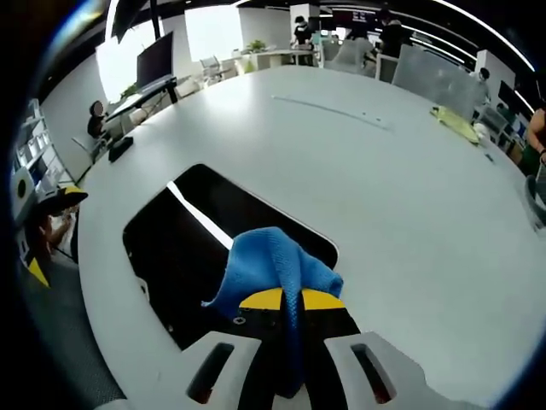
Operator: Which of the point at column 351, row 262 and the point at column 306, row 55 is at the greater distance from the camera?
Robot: the point at column 306, row 55
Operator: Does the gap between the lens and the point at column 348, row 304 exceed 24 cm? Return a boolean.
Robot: false
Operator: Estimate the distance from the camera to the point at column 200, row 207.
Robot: 18.5 cm
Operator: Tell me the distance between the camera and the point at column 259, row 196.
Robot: 19.6 cm
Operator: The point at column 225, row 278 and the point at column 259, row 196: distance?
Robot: 10.5 cm
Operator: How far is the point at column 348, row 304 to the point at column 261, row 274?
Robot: 7.3 cm
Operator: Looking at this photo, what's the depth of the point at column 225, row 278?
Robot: 11.2 cm
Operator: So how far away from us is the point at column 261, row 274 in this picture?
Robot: 11.8 cm
